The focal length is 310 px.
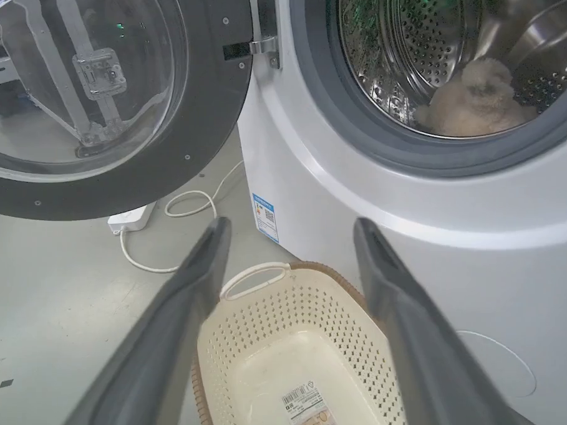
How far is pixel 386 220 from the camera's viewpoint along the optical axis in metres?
0.416

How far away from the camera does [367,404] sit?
1.477 ft

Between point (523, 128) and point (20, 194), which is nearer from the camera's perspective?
point (523, 128)

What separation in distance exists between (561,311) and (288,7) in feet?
1.508

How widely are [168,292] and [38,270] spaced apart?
0.882 metres

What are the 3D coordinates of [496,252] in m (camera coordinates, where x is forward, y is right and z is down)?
(0.314, 0.223, 0.042)

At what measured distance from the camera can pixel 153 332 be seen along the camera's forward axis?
6.8cm

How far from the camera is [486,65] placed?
1.279 feet

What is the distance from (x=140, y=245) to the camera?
0.780 m

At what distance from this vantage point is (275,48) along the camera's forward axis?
1.389ft

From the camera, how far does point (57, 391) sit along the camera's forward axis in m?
0.509

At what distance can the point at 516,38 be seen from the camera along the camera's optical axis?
20.06 inches

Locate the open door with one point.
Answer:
[75,100]

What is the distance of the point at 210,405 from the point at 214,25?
1.498 feet

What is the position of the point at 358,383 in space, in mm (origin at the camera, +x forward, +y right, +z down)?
(469, 117, 265)

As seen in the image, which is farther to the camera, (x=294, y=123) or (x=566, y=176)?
(x=294, y=123)

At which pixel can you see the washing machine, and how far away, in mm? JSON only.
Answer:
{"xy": [511, 268], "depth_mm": 311}

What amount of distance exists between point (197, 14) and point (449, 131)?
38.4 centimetres

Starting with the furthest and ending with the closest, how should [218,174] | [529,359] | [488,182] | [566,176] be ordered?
[218,174], [529,359], [488,182], [566,176]
